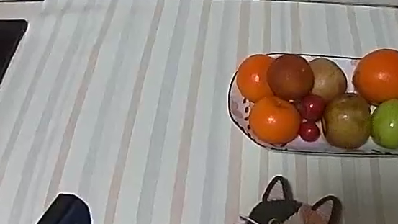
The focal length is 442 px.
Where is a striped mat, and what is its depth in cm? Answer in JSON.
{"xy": [119, 88], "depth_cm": 60.0}
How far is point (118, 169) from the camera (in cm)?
52.0
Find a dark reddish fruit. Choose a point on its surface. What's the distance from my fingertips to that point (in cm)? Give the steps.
Where the fingertips would meet: pixel (249, 188), depth ≈ 13.1 cm
Dark reddish fruit: pixel (290, 76), depth ≈ 50.5 cm
Ahead = object depth − fingertip depth = 50.5 − 13.1 = 37.4 cm
Right of the fingertips ≈ 4.6 cm
Down from the fingertips ≈ -3.1 cm
Straight-line distance = √(ahead² + right² + down²) = √(37.4² + 4.6² + (-3.1)²) = 37.8 cm
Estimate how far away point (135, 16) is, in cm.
69.4
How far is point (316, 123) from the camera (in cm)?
53.7
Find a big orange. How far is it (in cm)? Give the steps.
Position in the image: (383, 76)
Opposite edges: (379, 49), (388, 100)
Size in pixels = √((388 − 379)² + (100 − 49)²) = 52 px
Physical size ≈ 6.6 cm
Distance = focal length × physical size ÷ size in pixels = 442 × 6.6 ÷ 52 = 56.1 cm
